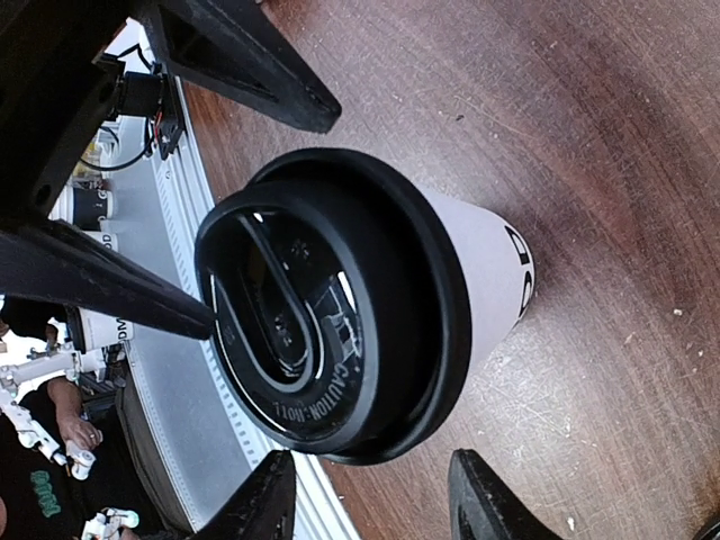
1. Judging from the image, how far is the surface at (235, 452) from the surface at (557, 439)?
Approx. 35.2 centimeters
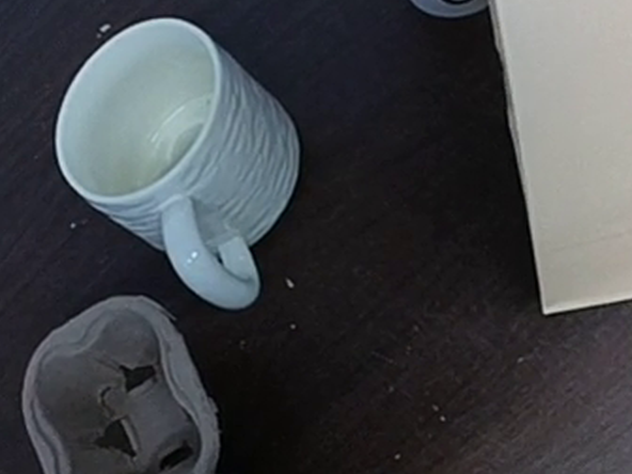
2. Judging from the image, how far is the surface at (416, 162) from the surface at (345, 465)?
Approx. 15.1 centimeters
